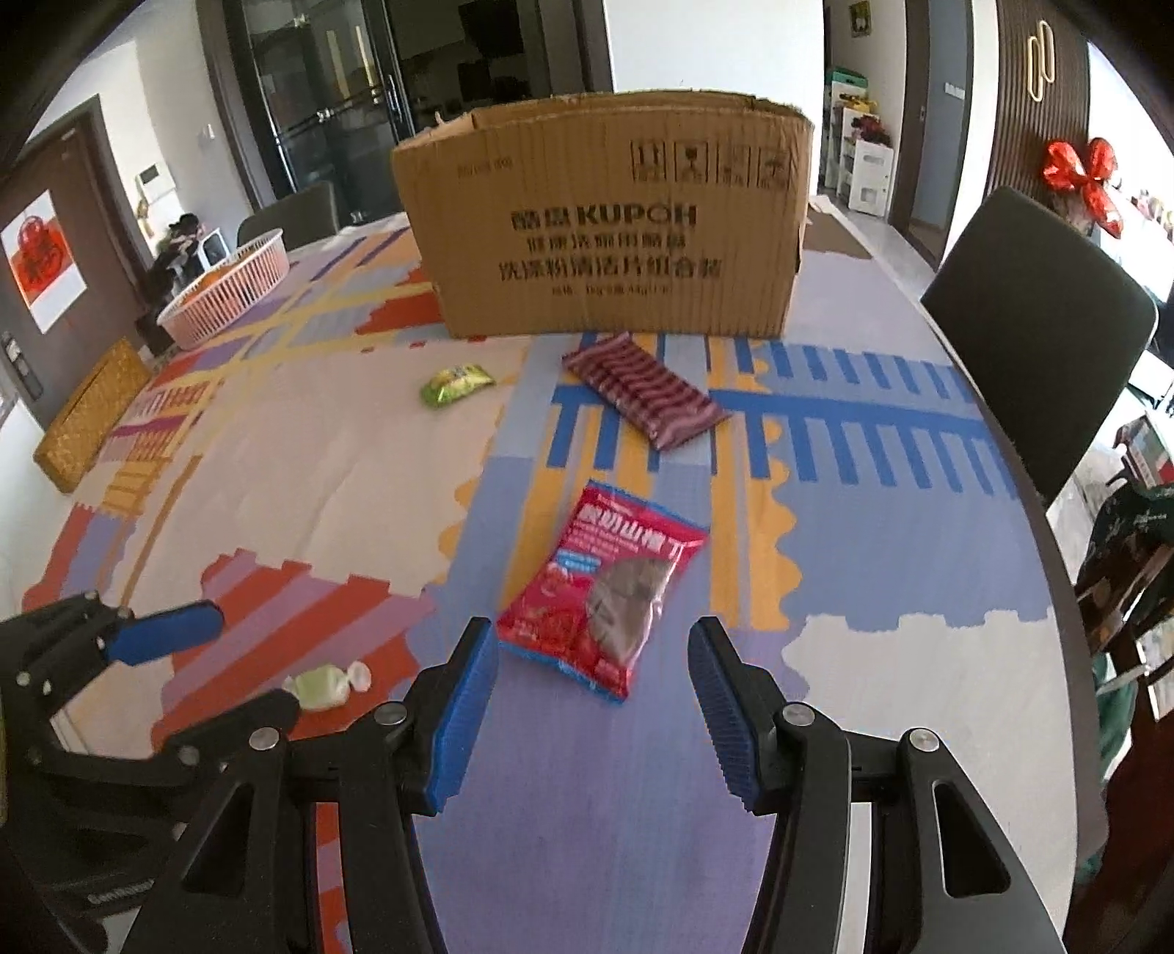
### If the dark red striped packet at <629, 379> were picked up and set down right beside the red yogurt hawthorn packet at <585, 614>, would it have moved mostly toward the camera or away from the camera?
Toward the camera

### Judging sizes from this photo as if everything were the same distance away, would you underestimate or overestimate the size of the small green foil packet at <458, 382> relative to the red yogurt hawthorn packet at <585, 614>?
Underestimate

